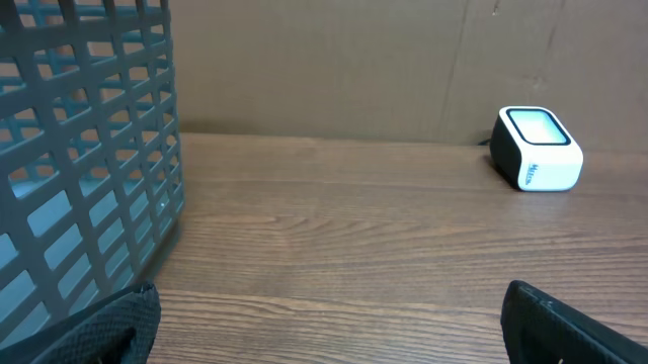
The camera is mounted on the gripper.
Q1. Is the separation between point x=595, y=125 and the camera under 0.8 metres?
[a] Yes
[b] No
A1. a

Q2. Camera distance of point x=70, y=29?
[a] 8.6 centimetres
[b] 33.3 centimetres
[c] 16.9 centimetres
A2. c

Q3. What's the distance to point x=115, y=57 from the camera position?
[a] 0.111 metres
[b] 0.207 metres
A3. b

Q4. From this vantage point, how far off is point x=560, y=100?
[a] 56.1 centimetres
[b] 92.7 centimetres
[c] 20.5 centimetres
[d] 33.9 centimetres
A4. a

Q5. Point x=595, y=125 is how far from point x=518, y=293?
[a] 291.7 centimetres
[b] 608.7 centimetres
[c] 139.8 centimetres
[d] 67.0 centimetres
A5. d

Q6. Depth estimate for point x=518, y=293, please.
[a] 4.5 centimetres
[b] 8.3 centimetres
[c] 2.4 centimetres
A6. b

